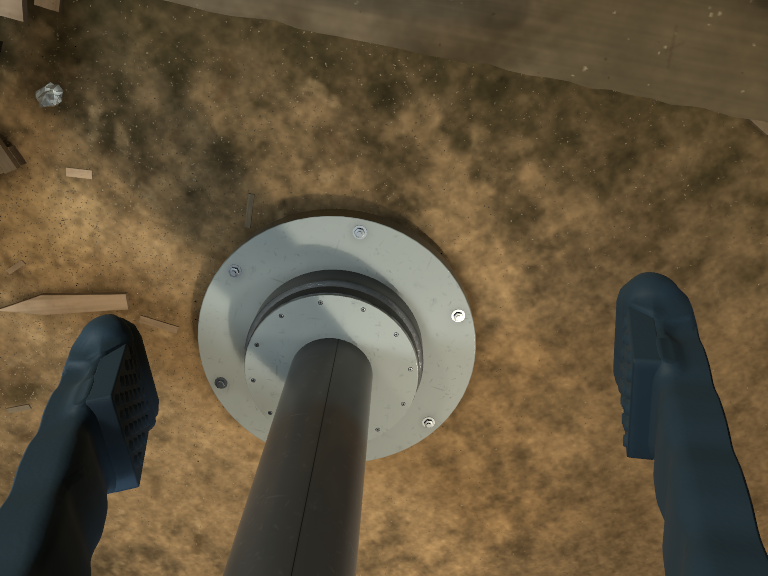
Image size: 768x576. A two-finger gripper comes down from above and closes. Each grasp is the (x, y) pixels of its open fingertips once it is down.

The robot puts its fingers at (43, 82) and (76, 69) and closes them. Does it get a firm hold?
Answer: No

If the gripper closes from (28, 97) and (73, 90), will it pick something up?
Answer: Yes

